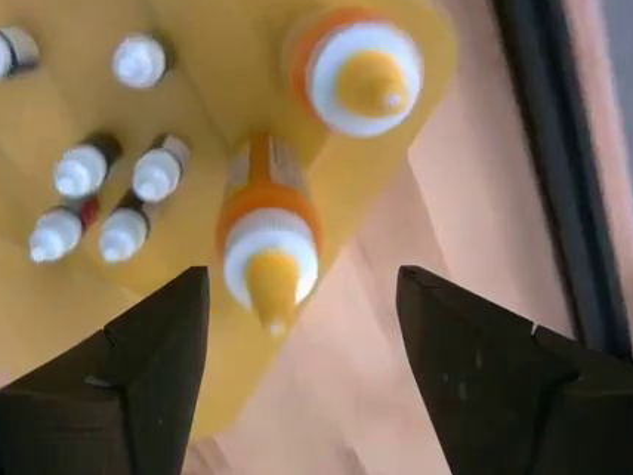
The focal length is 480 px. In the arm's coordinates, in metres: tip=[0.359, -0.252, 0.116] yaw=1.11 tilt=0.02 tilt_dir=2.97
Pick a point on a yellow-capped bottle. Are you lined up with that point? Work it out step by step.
Yellow-capped bottle: at (268, 244)
Where the gripper would land: (305, 241)
Gap right in the picture ≈ -0.011 m
Gap up in the picture ≈ 0.000 m
Picture right, in the arm's axes = (cos(yaw), sin(yaw)) = (cos(1.11), sin(1.11)) = (0.445, 0.896)
Picture up, in the arm's axes = (-sin(yaw), cos(yaw)) = (-0.896, 0.445)
Move = gap right × picture right + gap up × picture up = -0.011 × (0.445, 0.896) + 0.000 × (-0.896, 0.445) = (-0.005, -0.010) m
New position = tip + move = (0.359, -0.252) + (-0.005, -0.010) = (0.354, -0.262) m
Distance to move = √((-0.005)² + (-0.010)²) = 0.011 m
Lined up (within 0.02 m)? 0.011 < 0.02, so yes
